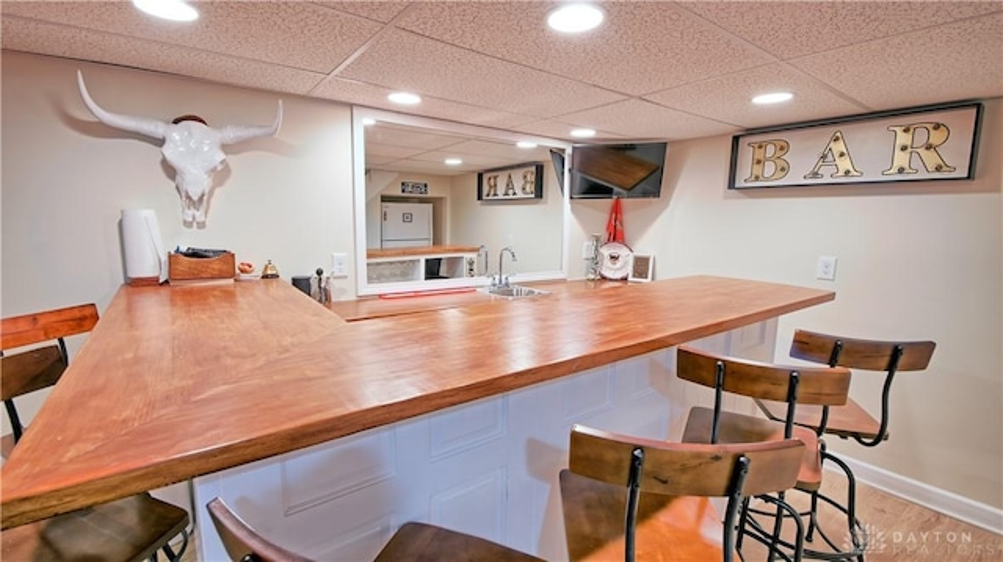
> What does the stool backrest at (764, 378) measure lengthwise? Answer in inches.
17.0 in
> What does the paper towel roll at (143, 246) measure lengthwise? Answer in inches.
10.7 in
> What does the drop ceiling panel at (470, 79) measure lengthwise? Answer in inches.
40.2 in
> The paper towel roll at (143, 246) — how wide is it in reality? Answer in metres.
0.146 m
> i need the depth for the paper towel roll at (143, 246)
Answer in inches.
78.4 in
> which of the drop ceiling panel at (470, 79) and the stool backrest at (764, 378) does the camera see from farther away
the drop ceiling panel
